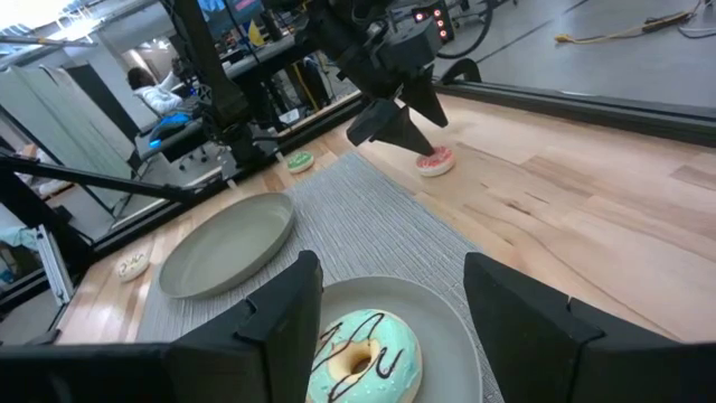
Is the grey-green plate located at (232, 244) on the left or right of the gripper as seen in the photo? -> Left.
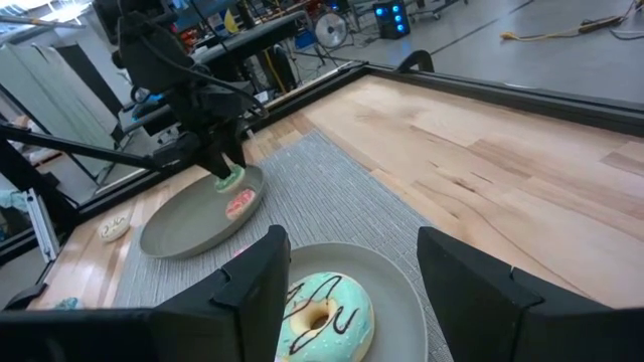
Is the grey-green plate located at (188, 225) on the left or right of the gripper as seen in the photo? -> Left.
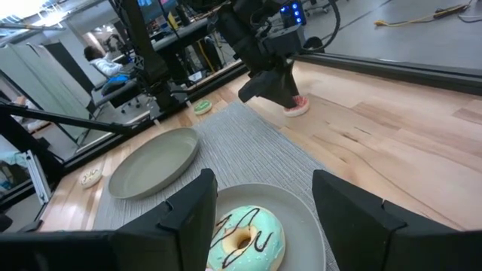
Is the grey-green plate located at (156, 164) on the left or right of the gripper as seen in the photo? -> Left.
